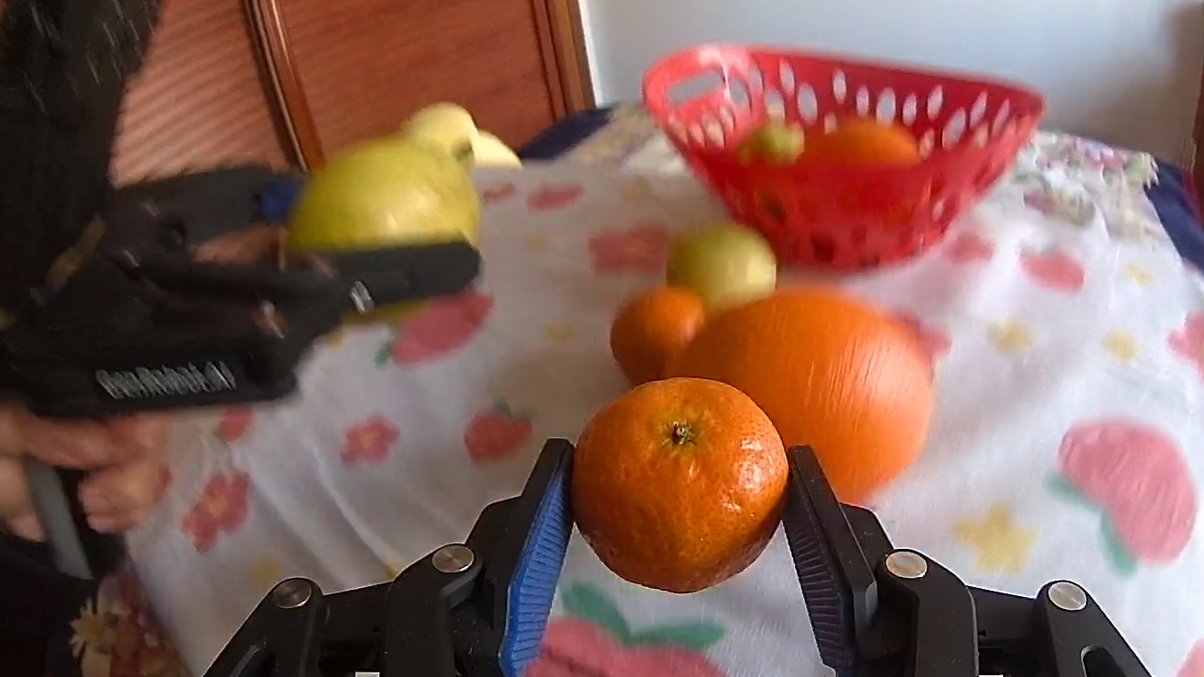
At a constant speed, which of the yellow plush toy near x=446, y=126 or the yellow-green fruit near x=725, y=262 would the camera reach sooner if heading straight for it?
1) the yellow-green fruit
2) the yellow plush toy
1

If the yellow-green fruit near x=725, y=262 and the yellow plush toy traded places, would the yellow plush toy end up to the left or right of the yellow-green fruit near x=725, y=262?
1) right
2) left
1

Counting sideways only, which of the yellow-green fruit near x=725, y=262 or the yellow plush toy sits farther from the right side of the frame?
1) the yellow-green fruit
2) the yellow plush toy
2

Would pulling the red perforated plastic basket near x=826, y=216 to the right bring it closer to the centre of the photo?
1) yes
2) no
2

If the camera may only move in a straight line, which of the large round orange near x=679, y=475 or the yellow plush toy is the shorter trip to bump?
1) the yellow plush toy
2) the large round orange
2

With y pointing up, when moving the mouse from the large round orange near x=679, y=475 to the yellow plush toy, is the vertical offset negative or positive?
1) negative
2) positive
2

